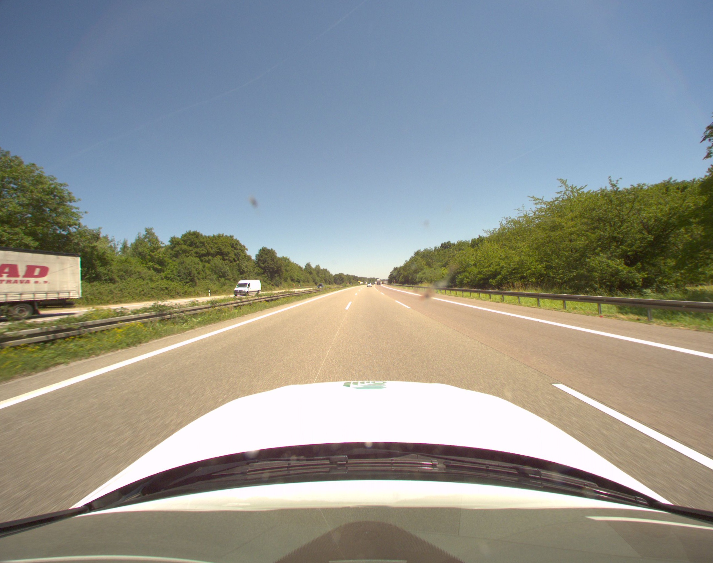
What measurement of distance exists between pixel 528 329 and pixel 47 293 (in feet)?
82.7

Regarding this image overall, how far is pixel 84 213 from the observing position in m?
29.9

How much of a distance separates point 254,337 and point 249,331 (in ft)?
4.44

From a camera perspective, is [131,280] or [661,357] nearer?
[661,357]

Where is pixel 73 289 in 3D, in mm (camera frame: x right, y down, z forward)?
(-18860, 595, 17456)

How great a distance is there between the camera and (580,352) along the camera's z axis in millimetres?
5485

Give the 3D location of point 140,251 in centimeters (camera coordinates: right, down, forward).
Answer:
(-3338, -421, 4023)

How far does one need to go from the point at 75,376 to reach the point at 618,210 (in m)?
28.9

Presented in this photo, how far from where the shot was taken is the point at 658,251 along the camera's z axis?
16.4 meters

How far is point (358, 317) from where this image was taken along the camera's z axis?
11.9 meters

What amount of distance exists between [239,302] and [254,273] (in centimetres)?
6794

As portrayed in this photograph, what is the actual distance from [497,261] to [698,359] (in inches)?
1118

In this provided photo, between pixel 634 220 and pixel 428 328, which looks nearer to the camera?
pixel 428 328

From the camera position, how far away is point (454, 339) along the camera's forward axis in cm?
693

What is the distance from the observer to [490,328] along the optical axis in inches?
333

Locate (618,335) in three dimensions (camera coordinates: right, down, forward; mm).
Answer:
(6975, 1499, 7234)

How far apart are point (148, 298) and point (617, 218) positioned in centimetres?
5009

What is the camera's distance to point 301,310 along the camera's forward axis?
52.6ft

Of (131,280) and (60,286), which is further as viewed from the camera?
(131,280)

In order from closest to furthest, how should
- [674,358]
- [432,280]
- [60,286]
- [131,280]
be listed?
[674,358] < [60,286] < [131,280] < [432,280]

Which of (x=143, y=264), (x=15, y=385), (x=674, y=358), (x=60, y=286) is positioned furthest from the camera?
(x=143, y=264)

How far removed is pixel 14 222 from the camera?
83.1 feet

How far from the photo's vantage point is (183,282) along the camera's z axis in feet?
146
